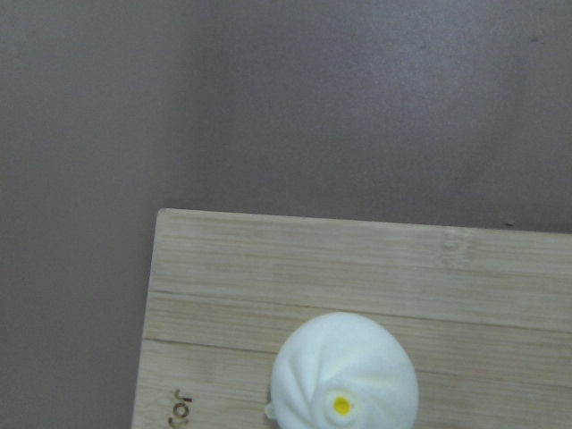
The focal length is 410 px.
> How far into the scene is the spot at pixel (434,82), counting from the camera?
21.5 cm
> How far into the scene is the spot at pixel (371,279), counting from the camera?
19.1 cm
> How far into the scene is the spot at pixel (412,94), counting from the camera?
21.6 cm
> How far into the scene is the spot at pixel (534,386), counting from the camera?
17.6 cm
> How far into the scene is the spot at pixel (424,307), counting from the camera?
18.6 cm
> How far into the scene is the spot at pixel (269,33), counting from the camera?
23.0 cm
